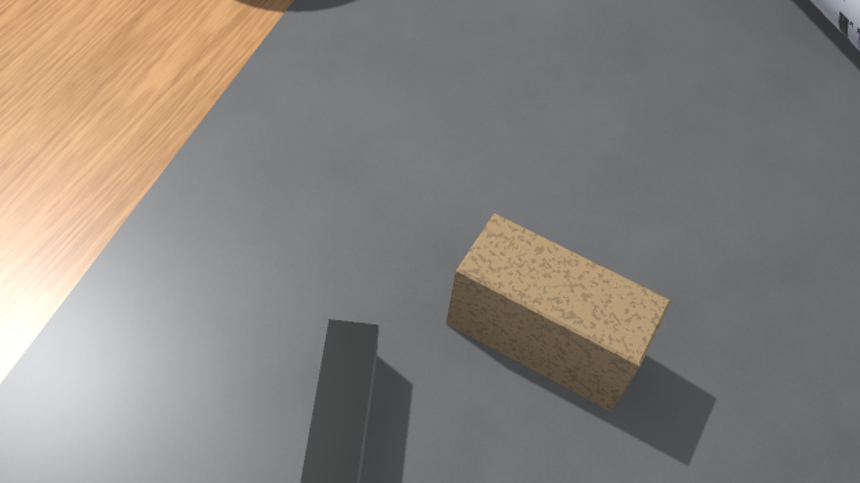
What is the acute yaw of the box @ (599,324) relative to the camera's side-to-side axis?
roughly 30 degrees

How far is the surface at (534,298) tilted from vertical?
roughly 89 degrees

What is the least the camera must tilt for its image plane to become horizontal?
roughly 34 degrees

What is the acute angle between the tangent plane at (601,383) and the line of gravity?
roughly 0 degrees

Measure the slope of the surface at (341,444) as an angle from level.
roughly 0 degrees

